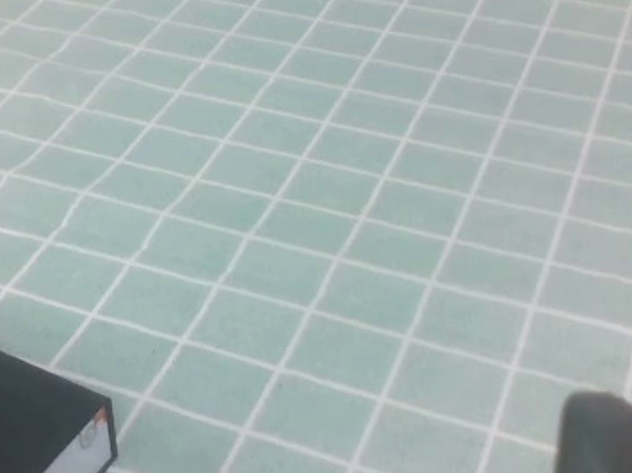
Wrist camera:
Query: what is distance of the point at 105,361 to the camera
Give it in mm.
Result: 487mm
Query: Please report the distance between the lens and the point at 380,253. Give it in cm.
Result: 55cm
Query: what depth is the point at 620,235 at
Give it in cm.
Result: 57cm
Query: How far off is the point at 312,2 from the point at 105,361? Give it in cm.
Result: 35cm
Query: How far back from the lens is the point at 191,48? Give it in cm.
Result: 70cm
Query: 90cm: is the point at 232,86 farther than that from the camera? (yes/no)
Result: no
